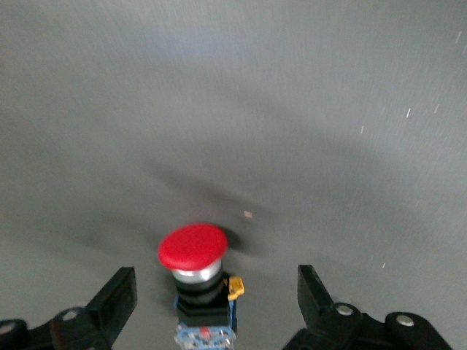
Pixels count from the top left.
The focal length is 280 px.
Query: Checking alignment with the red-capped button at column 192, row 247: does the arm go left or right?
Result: Left
